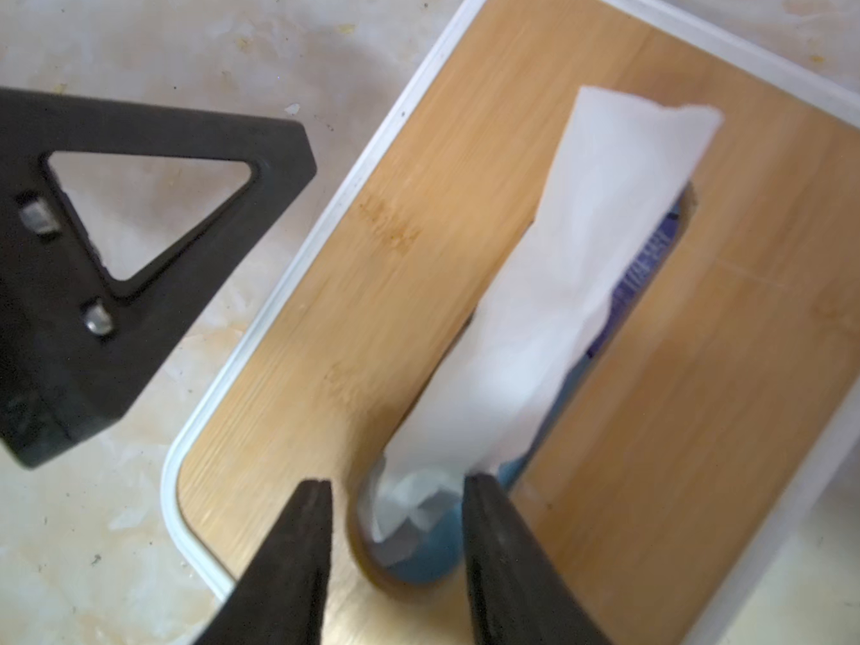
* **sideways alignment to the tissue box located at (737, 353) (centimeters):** 7.6 right
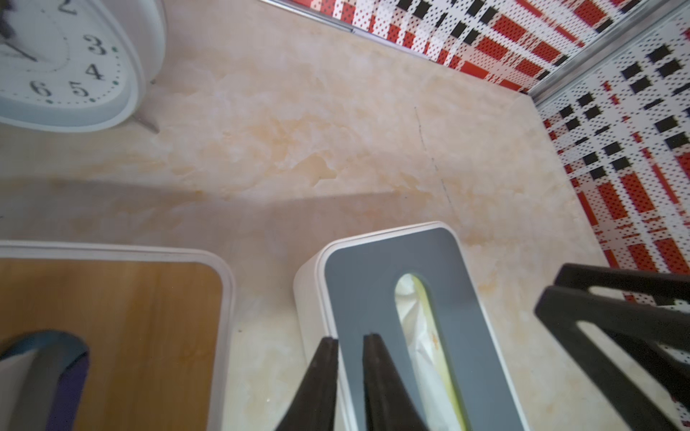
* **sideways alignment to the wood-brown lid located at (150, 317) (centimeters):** 8.3 left
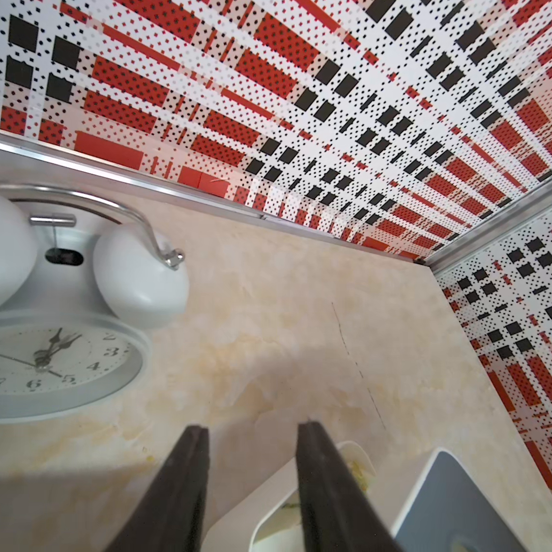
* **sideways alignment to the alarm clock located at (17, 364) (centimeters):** 11.6 left
